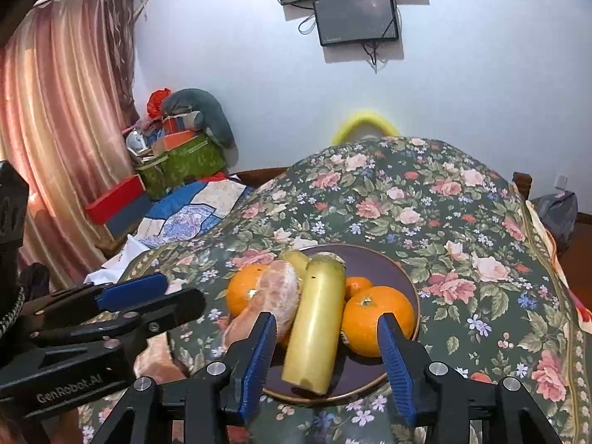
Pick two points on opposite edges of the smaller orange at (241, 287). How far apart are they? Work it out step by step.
Physical span ≈ 5.4 cm
Edges: (229, 313), (253, 264)
Apparent span = √((253 - 229)² + (313 - 264)²) = 55 px
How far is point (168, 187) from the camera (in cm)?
139.1
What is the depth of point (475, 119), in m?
1.040
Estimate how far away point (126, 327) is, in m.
0.085
